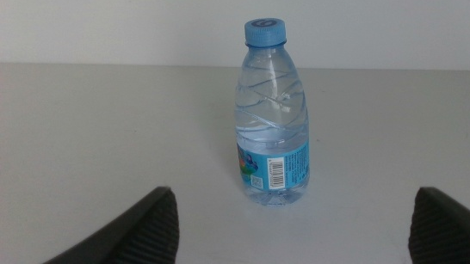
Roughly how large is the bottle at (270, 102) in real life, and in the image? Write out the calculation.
Actual size ≈ 16.4 cm
Endpoints: (264, 19), (278, 204)
Size in the image = √((278 - 264)² + (204 - 19)²) = 186 px
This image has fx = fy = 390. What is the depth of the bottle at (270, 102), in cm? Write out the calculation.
Depth = focal length × actual size / size in the image = 390 × 16.4 / 186 = 34.4 cm
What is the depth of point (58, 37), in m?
0.668
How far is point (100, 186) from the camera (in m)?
0.395
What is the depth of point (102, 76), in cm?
67.0
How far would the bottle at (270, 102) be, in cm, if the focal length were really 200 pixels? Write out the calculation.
Depth = focal length × actual size / size in the image = 200 × 16.4 / 186 = 17.6 cm
